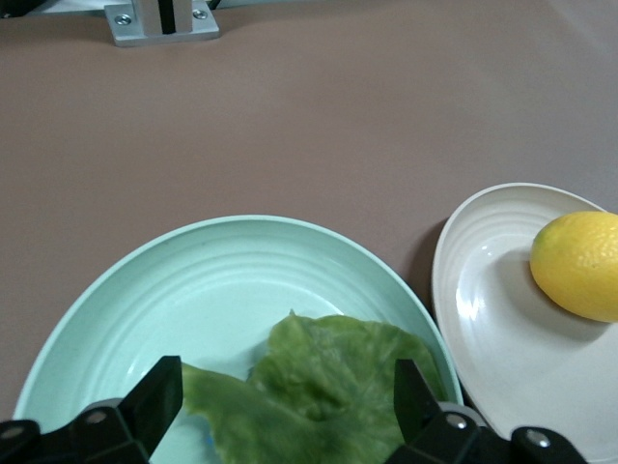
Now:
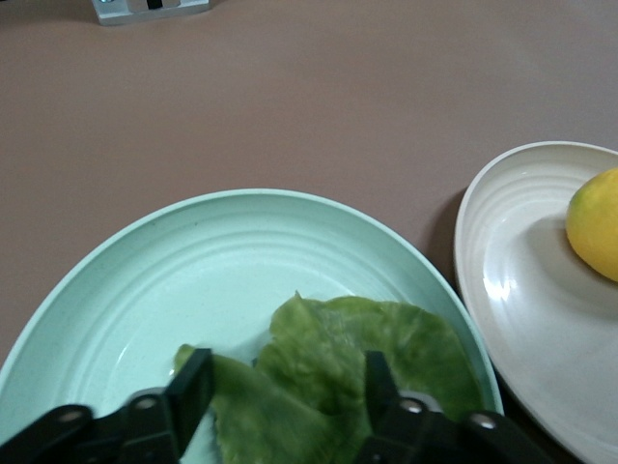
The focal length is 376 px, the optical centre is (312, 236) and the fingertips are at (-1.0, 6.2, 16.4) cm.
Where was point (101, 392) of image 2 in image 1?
[114, 394]
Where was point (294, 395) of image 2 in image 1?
[285, 404]
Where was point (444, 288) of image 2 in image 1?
[421, 311]
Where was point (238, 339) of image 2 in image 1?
[238, 350]
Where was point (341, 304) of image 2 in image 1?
[330, 321]
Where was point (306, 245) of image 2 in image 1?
[301, 266]
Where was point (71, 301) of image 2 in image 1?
[91, 310]
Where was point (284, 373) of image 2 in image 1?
[278, 383]
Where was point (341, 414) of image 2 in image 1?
[326, 420]
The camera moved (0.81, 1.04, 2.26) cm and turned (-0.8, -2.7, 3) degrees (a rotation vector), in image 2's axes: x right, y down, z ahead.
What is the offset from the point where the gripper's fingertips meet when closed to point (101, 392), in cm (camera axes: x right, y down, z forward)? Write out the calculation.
Match in image 1: (114, 394)
Lens distortion: small
Corrected for the turn = (114, 394) rotated by (0.8, 2.7, -3) degrees = (145, 394)
Parallax in x = 145 - 101 = 44 px
Pixels from centre = 145 - 312 = -167 px
Depth = (focal length × move right - pixels from centre × move ahead) / parallax = (376 × 0.81 - (-167) × 2.26) / 44 = (304.56 - (-377.42)) / 44 = 681.98 / 44 = 15.5 cm
Right of the camera = (x - centre x) × depth / focal length = (101 - 312) × 15.5 / 376 = -8.7 cm
Down from the camera = (y - centre y) × depth / focal length = (392 - 236) × 15.5 / 376 = 6.4 cm
From the fingertips = (right, down, depth) - fingertips = (-8.7, 6.4, 15.5) - (-1.0, 6.2, 16.4) = (-7.7, 0.2, -0.9) cm
Is that point where the fingertips would close? no
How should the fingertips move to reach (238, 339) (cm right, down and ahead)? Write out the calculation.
Match in image 1: (238, 350)
Lens distortion: small
Corrected for the turn = (238, 350) rotated by (0.8, 2.7, -3) degrees = (262, 347)
Parallax in x = 262 - 238 = 24 px
Pixels from centre = 262 - 312 = -50 px
Depth = (focal length × move right - pixels from centre × move ahead) / parallax = (376 × 0.81 - (-50) × 2.26) / 24 = (304.56 - (-113)) / 24 = 417.56 / 24 = 17.4 cm
Right of the camera = (x - centre x) × depth / focal length = (238 - 312) × 17.4 / 376 = -3.4 cm
Down from the camera = (y - centre y) × depth / focal length = (339 - 236) × 17.4 / 376 = 4.8 cm
From the fingertips = (right, down, depth) - fingertips = (-3.4, 4.8, 17.4) - (-1.0, 6.2, 16.4) = (-2.4, -1.4, 1.0) cm
Is that point where the fingertips would close? maybe
